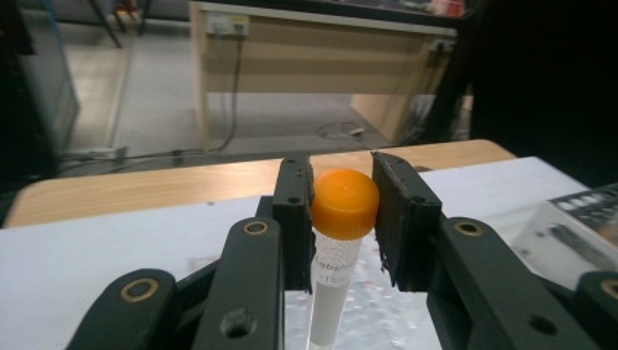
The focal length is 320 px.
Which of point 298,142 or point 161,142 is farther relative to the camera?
point 298,142

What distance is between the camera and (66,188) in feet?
1.22

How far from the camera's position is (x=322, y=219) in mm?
98

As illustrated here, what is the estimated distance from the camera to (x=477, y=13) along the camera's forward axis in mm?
1260

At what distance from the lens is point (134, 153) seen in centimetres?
154.1

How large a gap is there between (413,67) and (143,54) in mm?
2279

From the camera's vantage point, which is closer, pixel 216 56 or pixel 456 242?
pixel 456 242

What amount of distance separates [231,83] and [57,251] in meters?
1.26

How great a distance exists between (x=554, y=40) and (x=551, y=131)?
309 mm

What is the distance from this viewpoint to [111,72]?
7.541 ft

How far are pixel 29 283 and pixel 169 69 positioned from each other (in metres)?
2.60

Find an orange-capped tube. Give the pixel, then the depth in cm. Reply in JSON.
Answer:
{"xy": [343, 219], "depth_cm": 9.6}

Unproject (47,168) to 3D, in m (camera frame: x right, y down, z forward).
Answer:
(-0.988, -0.026, 1.186)

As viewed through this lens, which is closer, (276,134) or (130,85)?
(276,134)

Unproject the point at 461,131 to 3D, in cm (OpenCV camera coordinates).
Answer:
(79.7, -22.6, 164.6)

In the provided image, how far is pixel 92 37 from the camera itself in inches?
113.40

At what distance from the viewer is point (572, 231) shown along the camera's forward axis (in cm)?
32.0

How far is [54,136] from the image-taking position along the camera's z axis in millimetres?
1230
